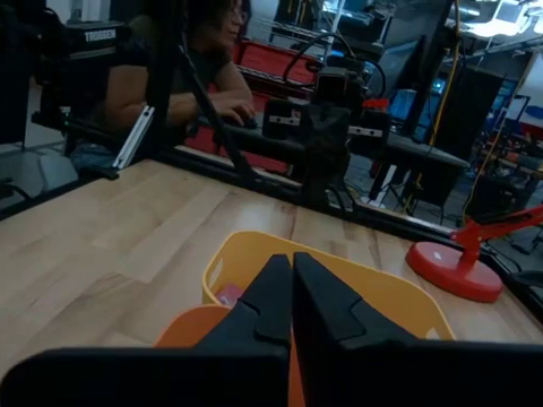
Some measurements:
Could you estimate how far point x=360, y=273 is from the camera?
0.374 m
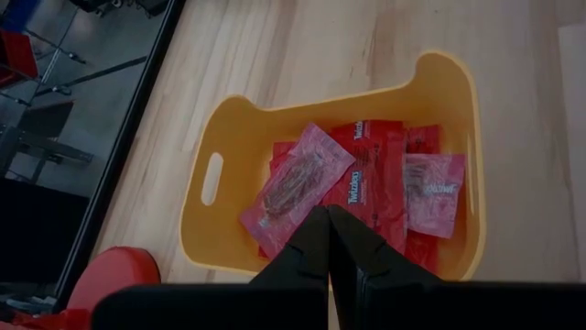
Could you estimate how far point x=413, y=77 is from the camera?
0.199 m
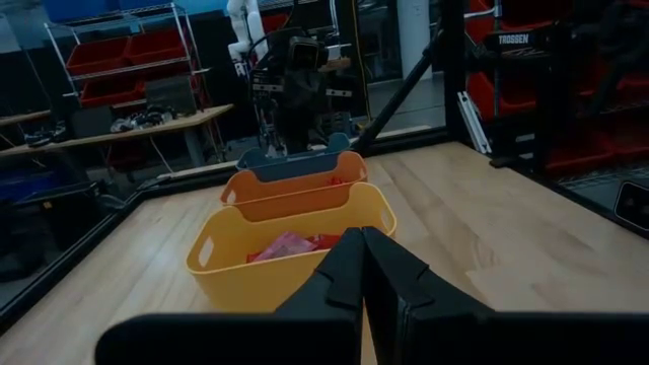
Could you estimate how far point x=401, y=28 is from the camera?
4.204 m
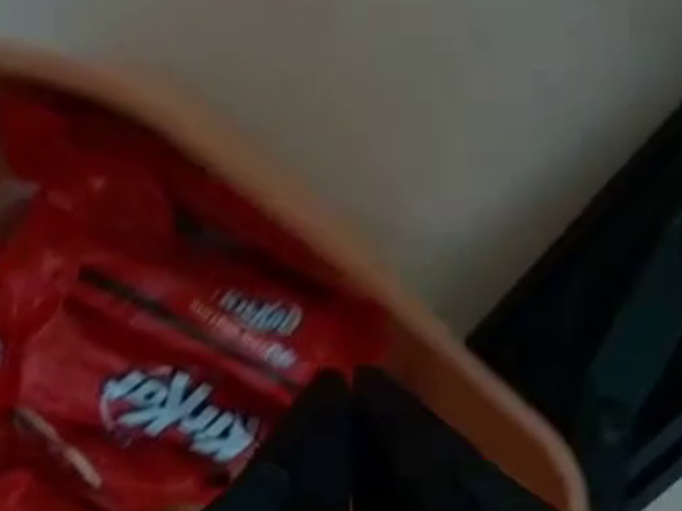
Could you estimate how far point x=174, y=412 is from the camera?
0.141 m
